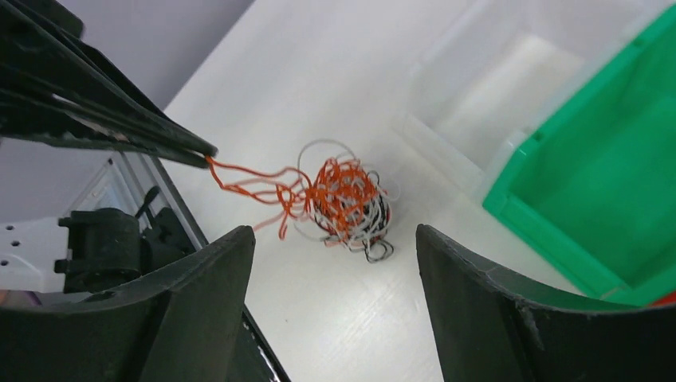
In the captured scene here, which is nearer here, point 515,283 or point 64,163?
point 515,283

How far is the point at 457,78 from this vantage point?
346 millimetres

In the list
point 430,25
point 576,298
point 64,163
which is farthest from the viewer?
point 64,163

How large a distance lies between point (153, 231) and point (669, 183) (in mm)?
579

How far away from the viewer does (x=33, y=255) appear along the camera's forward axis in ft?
1.028

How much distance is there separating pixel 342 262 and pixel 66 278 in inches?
10.50

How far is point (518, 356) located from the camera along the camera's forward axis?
0.065m

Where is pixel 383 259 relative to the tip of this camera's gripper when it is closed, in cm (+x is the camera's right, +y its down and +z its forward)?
(5.0, 5.1, 19.9)

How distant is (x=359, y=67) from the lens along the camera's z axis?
1.429 feet

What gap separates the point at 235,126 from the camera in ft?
1.662

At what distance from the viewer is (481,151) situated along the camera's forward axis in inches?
13.24

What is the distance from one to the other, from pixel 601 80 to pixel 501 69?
0.126m

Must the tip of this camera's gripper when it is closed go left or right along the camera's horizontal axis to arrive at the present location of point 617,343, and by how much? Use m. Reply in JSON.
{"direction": "right", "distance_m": 0.040}

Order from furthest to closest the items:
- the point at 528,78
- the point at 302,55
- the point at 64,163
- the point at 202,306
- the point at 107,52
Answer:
the point at 64,163 → the point at 107,52 → the point at 302,55 → the point at 528,78 → the point at 202,306

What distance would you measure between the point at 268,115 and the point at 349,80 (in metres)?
0.126

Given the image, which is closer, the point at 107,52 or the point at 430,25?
the point at 430,25

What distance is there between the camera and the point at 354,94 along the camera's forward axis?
0.427 meters

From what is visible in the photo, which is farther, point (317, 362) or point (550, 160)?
point (317, 362)

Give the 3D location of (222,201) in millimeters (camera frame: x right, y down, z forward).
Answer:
(-157, 13, 474)

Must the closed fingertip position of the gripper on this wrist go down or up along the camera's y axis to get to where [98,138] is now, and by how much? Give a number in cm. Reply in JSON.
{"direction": "up", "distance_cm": 3.7}

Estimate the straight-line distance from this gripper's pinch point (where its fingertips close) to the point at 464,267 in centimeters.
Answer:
6.6

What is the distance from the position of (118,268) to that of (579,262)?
0.407 meters

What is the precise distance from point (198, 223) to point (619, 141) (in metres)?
0.482

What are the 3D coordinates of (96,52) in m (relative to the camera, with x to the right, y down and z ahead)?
(-0.116, -0.068, 0.166)

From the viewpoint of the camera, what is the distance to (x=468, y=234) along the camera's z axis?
0.320 m

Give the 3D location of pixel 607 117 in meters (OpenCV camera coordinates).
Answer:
(0.228, -0.063, 0.287)

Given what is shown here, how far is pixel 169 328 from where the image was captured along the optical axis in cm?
7.5
